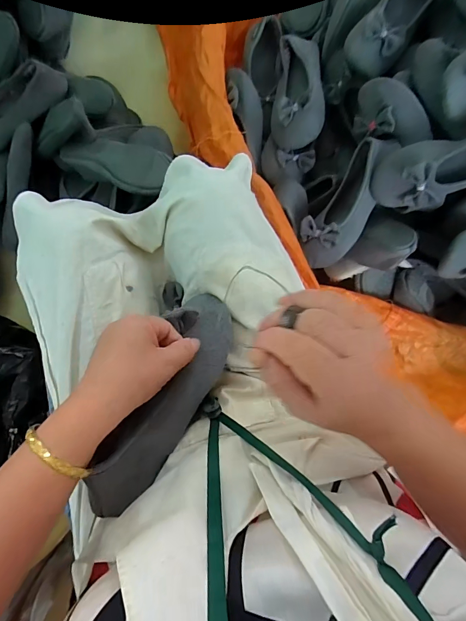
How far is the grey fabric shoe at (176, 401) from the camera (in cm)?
35.3
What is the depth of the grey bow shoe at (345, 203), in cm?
61.8
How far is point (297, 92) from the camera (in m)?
0.629
